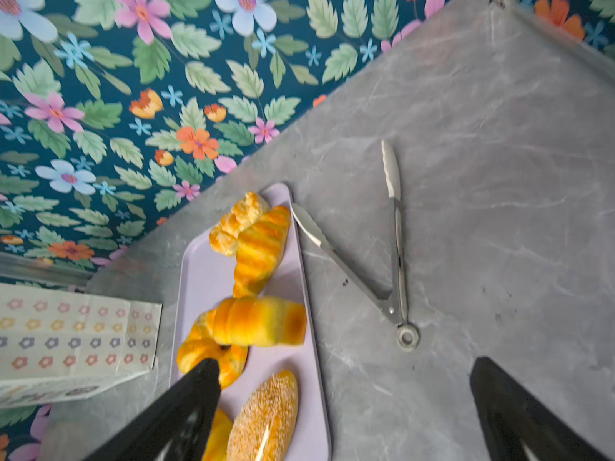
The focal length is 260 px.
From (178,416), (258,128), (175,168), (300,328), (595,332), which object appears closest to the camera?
(178,416)

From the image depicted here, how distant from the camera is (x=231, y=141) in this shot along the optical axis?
22.84 inches

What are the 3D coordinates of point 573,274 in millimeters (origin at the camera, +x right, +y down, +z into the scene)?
(229, 36, 194)

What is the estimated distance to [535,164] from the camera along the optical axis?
0.238m

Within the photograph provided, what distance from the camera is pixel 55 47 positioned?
16.88 inches

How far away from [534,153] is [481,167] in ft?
0.166

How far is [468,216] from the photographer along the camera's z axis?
0.263 metres

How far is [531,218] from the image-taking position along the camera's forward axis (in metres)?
0.226

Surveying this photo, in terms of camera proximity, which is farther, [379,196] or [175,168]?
[175,168]

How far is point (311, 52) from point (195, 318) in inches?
18.94

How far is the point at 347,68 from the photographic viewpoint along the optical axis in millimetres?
478

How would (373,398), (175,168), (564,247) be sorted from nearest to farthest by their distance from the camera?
(564,247) → (373,398) → (175,168)

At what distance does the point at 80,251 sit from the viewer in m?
0.793

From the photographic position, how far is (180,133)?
0.555m

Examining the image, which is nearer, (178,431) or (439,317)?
(178,431)

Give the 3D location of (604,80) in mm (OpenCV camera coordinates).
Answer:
(309, -147, 224)

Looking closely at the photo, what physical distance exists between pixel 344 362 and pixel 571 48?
47.3 cm

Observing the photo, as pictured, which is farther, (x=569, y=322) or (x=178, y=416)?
(x=569, y=322)

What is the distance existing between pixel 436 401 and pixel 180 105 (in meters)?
0.578

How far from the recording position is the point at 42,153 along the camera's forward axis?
0.559 metres

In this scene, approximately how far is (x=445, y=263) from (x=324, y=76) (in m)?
0.399

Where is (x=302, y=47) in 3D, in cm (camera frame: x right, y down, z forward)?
(-0.6, -29.9, 44.6)

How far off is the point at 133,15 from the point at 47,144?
11.76 inches
